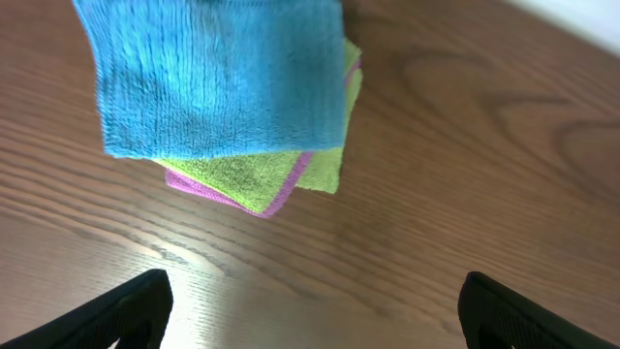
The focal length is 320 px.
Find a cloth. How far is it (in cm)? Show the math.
Location: (220, 71)
Edges: (97, 79), (341, 79)
Size in pixels = 341 − 97 = 244 px
Physical size ≈ 15.4 cm
Distance = focal length × physical size ÷ size in pixels = 320 × 15.4 ÷ 244 = 20.2 cm
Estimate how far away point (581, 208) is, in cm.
35.9
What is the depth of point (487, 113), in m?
0.333
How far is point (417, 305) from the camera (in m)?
0.341
